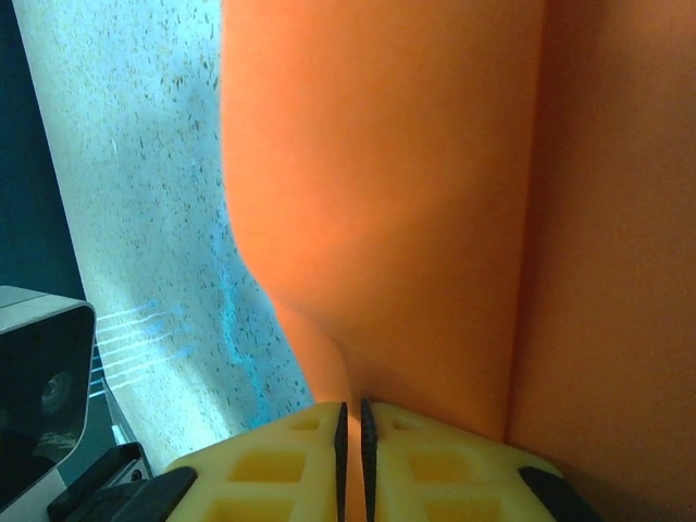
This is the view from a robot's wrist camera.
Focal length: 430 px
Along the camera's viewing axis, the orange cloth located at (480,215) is 6.4 cm out.
